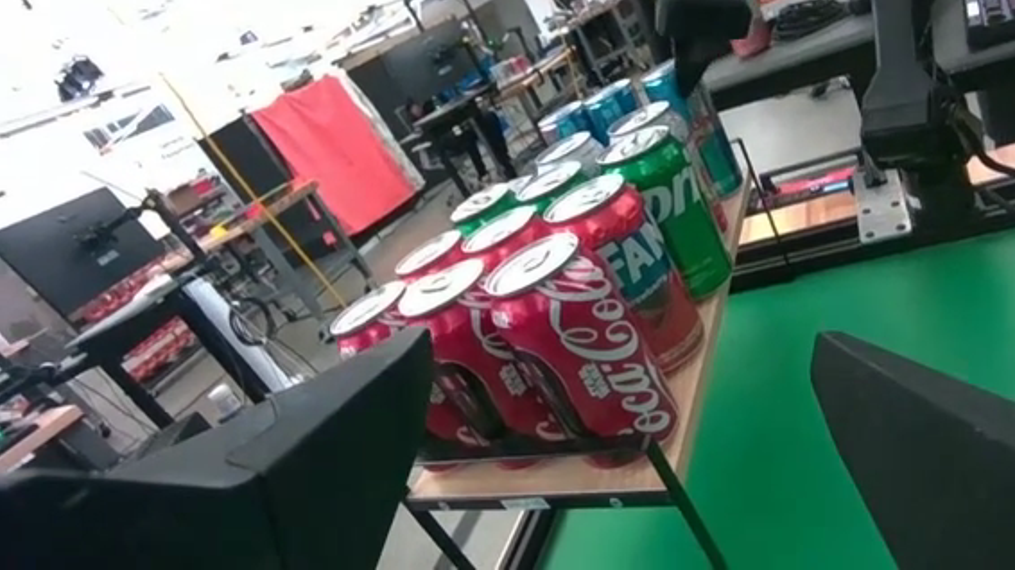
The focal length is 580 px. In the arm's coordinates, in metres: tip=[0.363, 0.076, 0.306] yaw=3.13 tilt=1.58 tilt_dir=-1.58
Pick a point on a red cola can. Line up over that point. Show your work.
Red cola can: pixel (445, 303)
Spot straight below the gripper: below the image
Gap right in the image ≈ -0.103 m
Gap up in the image ≈ 0.186 m
Image right, in the arm's axes = (cos(yaw), sin(yaw)) = (cos(3.13), sin(3.13)) = (-1.000, 0.012)
Image up, in the arm's axes = (-sin(yaw), cos(yaw)) = (-0.012, -1.000)
Move = gap right × image right + gap up × image up = -0.103 × (-1.000, 0.012) + 0.186 × (-0.012, -1.000) = (0.101, -0.187) m
Goal = tip + move = (0.363, 0.076) + (0.101, -0.187) = (0.464, -0.111) m
Length of the move = √(0.101² + (-0.187)²) = 0.213 m
Lined up before the move (within 0.02 m)? 0.213 ≥ 0.02, so no
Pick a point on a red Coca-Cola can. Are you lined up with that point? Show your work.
Red Coca-Cola can: pixel (560, 310)
Spot straight below the gripper: below the image
Gap right in the image ≈ -0.042 m
Gap up in the image ≈ 0.153 m
Image right, in the arm's axes = (cos(yaw), sin(yaw)) = (cos(3.13), sin(3.13)) = (-1.000, 0.012)
Image up, in the arm's axes = (-sin(yaw), cos(yaw)) = (-0.012, -1.000)
Move = gap right × image right + gap up × image up = -0.042 × (-1.000, 0.012) + 0.153 × (-0.012, -1.000) = (0.040, -0.154) m
Goal = tip + move = (0.363, 0.076) + (0.040, -0.154) = (0.403, -0.078) m
Length of the move = √(0.040² + (-0.154)²) = 0.159 m
Lined up (within 0.02 m)? 0.159 ≥ 0.02, so no
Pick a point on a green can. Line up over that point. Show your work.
Green can: pixel (648, 156)
Spot straight below the gripper: below the image
Gap right in the image ≈ 0.029 m
Gap up in the image ≈ 0.283 m
Image right, in the arm's axes = (cos(yaw), sin(yaw)) = (cos(3.13), sin(3.13)) = (-1.000, 0.012)
Image up, in the arm's axes = (-sin(yaw), cos(yaw)) = (-0.012, -1.000)
Move = gap right × image right + gap up × image up = 0.029 × (-1.000, 0.012) + 0.283 × (-0.012, -1.000) = (-0.032, -0.283) m
Goal = tip + move = (0.363, 0.076) + (-0.032, -0.283) = (0.331, -0.207) m
Length of the move = √((-0.032)² + (-0.283)²) = 0.285 m
Lined up before the move (within 0.02 m)? 0.285 ≥ 0.02, so no
